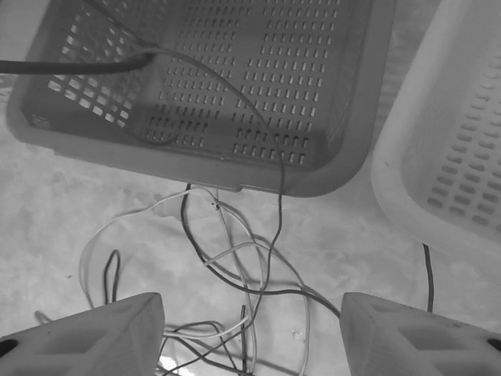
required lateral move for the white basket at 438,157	right
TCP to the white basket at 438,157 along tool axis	15.7 centimeters
